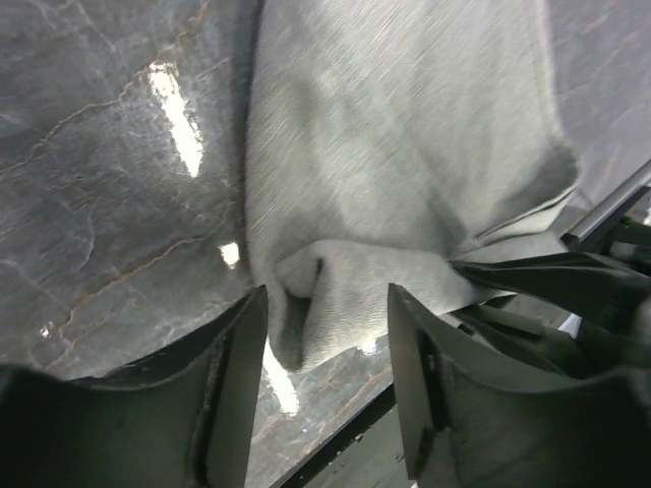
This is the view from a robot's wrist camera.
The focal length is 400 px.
**Question:** How far is pixel <382, 446> from pixel <511, 201> (centimetres)?
**Answer:** Best guess: 20.0 centimeters.

**Question:** How far is pixel <178, 392> from pixel <581, 243> (centimetres)?
**Answer:** Best guess: 45.1 centimeters.

**Question:** How far is pixel <420, 240> from pixel <525, 222> (centimetres)?
**Answer:** Best guess: 11.1 centimeters.

**Question:** Depth estimate for pixel <511, 201>, please. In centimetres, please.
**Answer:** Its depth is about 28.3 centimeters.

